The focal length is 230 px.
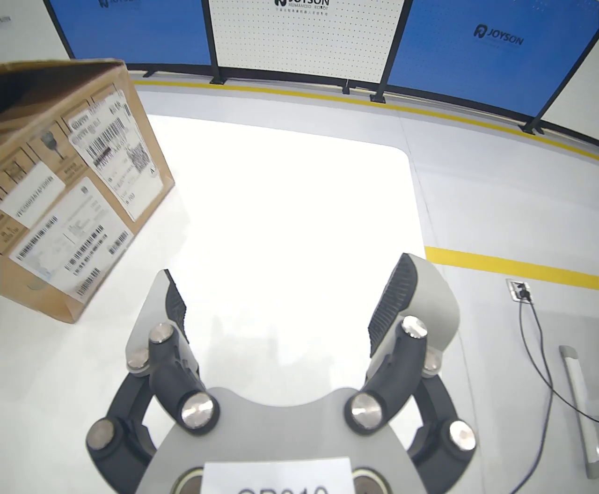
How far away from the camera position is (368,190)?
348 millimetres

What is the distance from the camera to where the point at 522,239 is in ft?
4.01

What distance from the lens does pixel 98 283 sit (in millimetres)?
236

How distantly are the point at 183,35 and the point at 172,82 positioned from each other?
41.1 cm

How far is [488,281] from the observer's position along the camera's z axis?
100.7 cm

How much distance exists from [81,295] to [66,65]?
0.23m

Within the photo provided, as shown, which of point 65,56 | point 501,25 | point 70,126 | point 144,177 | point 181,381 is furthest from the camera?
point 65,56

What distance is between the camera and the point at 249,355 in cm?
21.9

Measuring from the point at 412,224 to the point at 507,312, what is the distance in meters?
1.02

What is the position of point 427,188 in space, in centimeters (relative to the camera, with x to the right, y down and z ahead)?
(86.6, -37.1, 142.5)

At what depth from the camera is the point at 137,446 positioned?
6.2 centimetres

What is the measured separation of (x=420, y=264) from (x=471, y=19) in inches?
106.66

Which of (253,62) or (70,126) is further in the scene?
(253,62)

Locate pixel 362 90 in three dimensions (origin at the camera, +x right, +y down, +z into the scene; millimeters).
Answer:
(676, -1529, 2132)

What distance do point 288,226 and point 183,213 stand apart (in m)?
0.15

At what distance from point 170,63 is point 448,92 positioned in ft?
8.93

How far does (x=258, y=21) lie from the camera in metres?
1.74

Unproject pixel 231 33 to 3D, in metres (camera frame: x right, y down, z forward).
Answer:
(-0.540, -1.853, 1.829)

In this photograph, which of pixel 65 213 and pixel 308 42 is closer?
pixel 65 213

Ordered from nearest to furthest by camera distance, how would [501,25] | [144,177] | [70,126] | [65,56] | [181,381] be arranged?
[181,381] → [70,126] → [144,177] → [501,25] → [65,56]

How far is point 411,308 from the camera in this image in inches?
3.05

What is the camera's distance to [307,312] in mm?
243

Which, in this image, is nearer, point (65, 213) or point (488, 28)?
point (65, 213)
